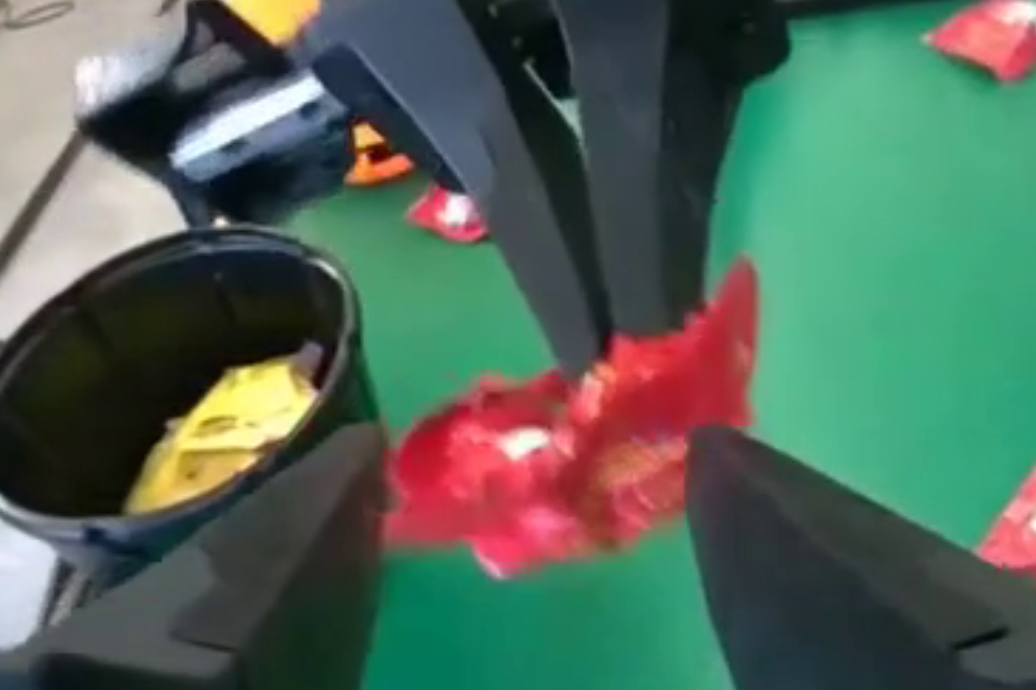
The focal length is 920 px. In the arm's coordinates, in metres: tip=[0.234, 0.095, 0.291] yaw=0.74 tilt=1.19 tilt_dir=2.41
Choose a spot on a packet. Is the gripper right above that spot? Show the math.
Packet: pixel (586, 444)
Going straight down, the gripper lands: below the picture
Gap right in the picture ~ 0.004 m
Gap up in the picture ~ 0.011 m
Picture right, in the arm's axes = (cos(yaw), sin(yaw)) = (cos(0.74), sin(0.74)) = (0.738, 0.674)
Picture up, in the arm's axes = (-sin(yaw), cos(yaw)) = (-0.674, 0.738)
Move = gap right * picture right + gap up * picture up = 0.004 * (0.738, 0.674) + 0.011 * (-0.674, 0.738) = (-0.004, 0.011) m
New position = tip + move = (0.234, 0.095) + (-0.004, 0.011) = (0.230, 0.106) m
Distance to move = sqrt((-0.004)**2 + 0.011**2) = 0.012 m
Lined up (within 0.02 m)? 0.012 < 0.02, so yes
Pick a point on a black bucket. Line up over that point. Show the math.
Black bucket: pixel (160, 398)
Going straight down, the gripper lands: below the picture
Gap right in the picture ~ -0.237 m
Gap up in the picture ~ 0.261 m
Picture right, in the arm's axes = (cos(yaw), sin(yaw)) = (cos(0.74), sin(0.74)) = (0.738, 0.674)
Picture up, in the arm's axes = (-sin(yaw), cos(yaw)) = (-0.674, 0.738)
Move = gap right * picture right + gap up * picture up = -0.237 * (0.738, 0.674) + 0.261 * (-0.674, 0.738) = (-0.351, 0.033) m
New position = tip + move = (0.234, 0.095) + (-0.351, 0.033) = (-0.117, 0.128) m
Distance to move = sqrt((-0.351)**2 + 0.033**2) = 0.353 m
Lined up before the move (within 0.02 m)? 0.353 >= 0.02, so no
